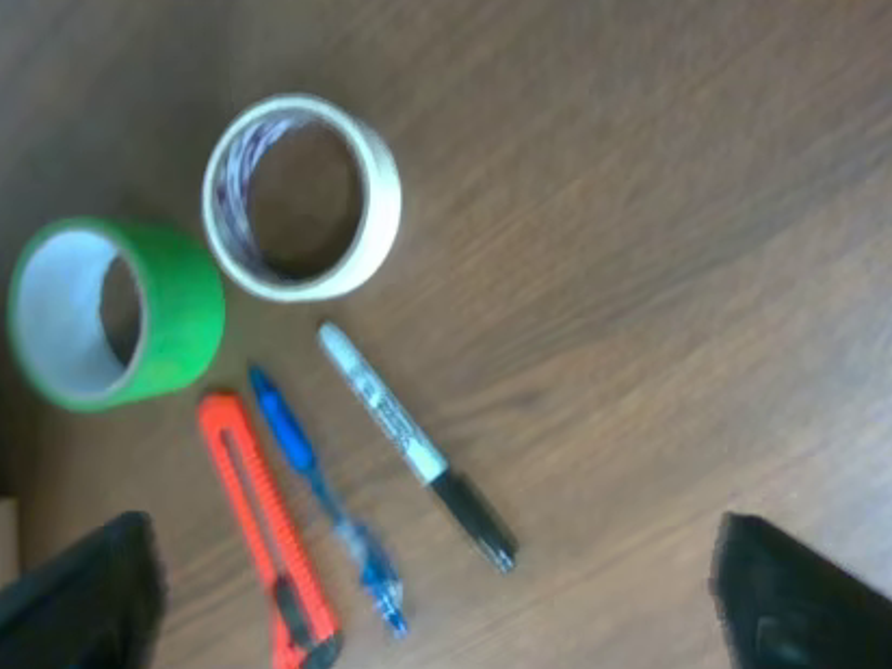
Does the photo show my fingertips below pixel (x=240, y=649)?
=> no
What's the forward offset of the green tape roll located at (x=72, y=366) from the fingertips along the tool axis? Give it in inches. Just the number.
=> 9.0
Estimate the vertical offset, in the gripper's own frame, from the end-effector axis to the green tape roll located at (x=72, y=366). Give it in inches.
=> 4.3 down
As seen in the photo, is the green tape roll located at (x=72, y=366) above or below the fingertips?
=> above
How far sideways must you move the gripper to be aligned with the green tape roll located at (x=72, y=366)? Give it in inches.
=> 7.4 to the left
